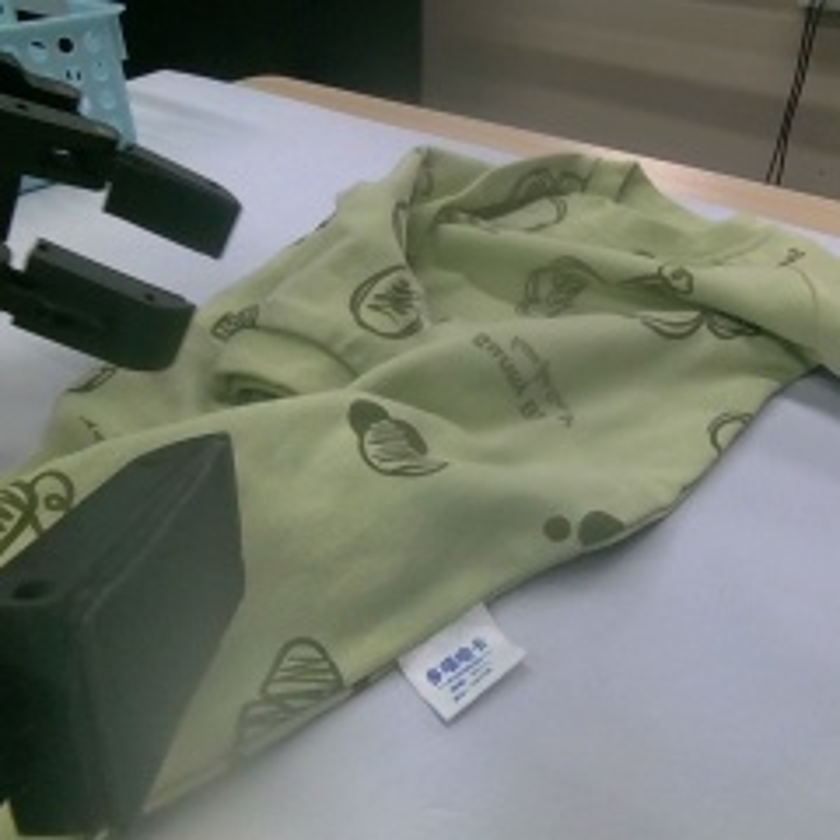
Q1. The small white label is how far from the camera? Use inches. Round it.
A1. about 7 inches

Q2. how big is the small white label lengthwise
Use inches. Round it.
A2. about 1 inch

